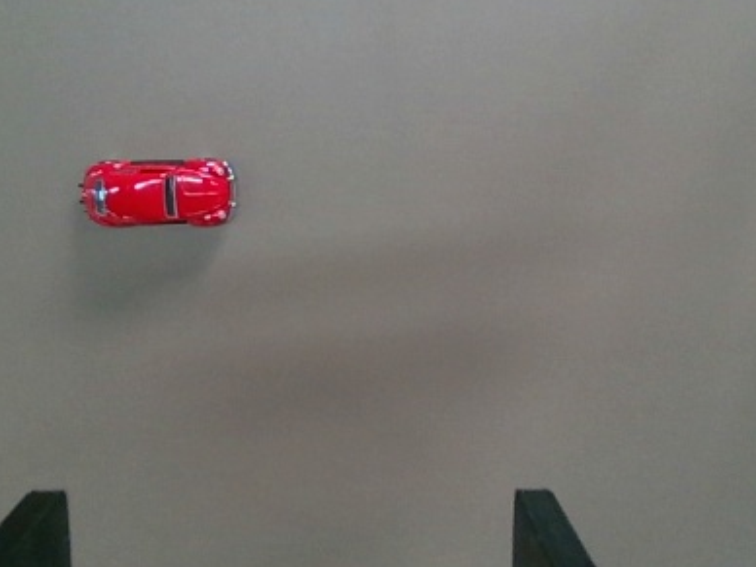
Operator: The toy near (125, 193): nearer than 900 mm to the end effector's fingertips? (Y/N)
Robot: Y
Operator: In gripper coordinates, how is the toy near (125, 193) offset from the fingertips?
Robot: left: 134 mm / up: 50 mm / forward: 345 mm
